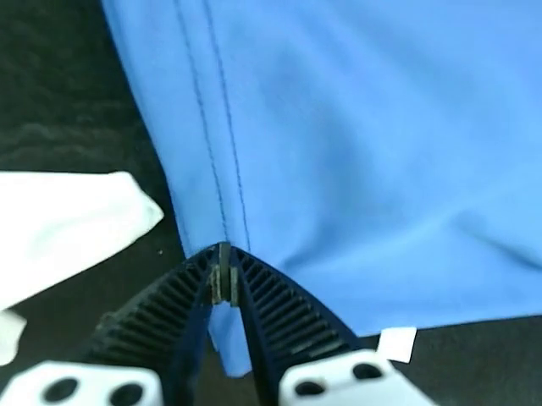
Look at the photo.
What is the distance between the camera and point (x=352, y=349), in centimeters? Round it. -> Maybe 8 centimeters.
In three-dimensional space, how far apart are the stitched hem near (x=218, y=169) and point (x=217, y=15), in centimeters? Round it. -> Best guess: 5 centimeters.
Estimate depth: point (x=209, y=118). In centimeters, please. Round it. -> Looks like 12 centimeters.
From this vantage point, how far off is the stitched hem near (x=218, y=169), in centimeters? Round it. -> Approximately 13 centimeters.
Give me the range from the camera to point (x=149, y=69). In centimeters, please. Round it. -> Around 12 centimeters.
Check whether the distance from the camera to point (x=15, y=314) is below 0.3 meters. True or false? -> True.
